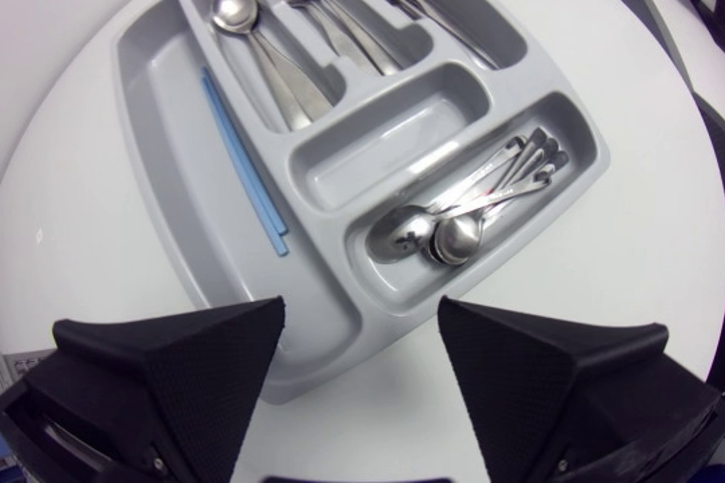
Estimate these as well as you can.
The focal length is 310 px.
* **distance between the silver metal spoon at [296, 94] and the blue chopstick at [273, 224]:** 4 inches.
